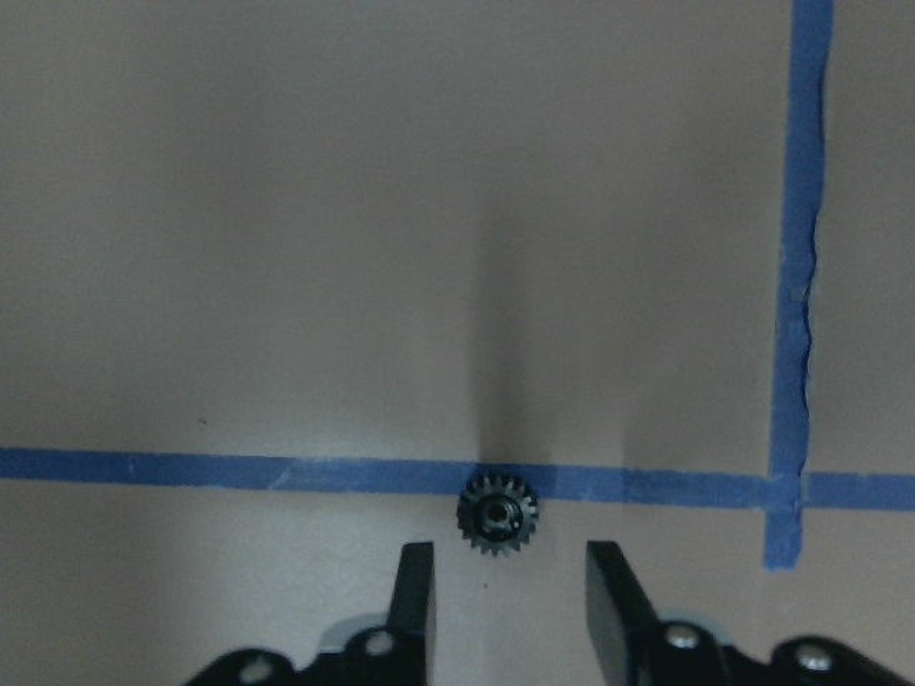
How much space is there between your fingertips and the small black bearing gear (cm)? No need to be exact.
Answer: 3 centimetres
